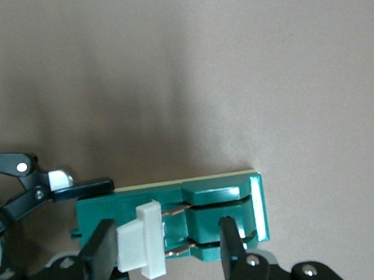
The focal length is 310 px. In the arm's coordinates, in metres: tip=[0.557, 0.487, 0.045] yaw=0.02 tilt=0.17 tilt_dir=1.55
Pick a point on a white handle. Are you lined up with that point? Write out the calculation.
White handle: pixel (141, 241)
Where the gripper would land: (167, 237)
Error right in the picture: about -0.013 m
Error up in the picture: about 0.000 m
Picture right, in the arm's axes = (cos(yaw), sin(yaw)) = (cos(0.02), sin(0.02)) = (1.000, 0.020)
Picture up, in the arm's axes = (-sin(yaw), cos(yaw)) = (-0.020, 1.000)
Move = error right * picture right + error up * picture up = -0.013 * (1.000, 0.020) + 0.000 * (-0.020, 1.000) = (-0.013, 0.000) m
Goal = tip + move = (0.557, 0.487) + (-0.013, 0.000) = (0.544, 0.487) m
Distance to move = sqrt((-0.013)^2 + 0.000^2) = 0.013 m
Lined up (within 0.02 m)? 0.013 < 0.02, so yes
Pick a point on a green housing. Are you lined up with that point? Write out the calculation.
Green housing: pixel (209, 218)
Where the gripper would land: (167, 237)
Error right in the picture: about 0.024 m
Error up in the picture: about 0.008 m
Picture right, in the arm's axes = (cos(yaw), sin(yaw)) = (cos(0.02), sin(0.02)) = (1.000, 0.020)
Picture up, in the arm's axes = (-sin(yaw), cos(yaw)) = (-0.020, 1.000)
Move = error right * picture right + error up * picture up = 0.024 * (1.000, 0.020) + 0.008 * (-0.020, 1.000) = (0.024, 0.008) m
Goal = tip + move = (0.557, 0.487) + (0.024, 0.008) = (0.581, 0.495) m
Distance to move = sqrt(0.024^2 + 0.008^2) = 0.025 m
Lined up (within 0.02 m)? 0.025 >= 0.02, so no
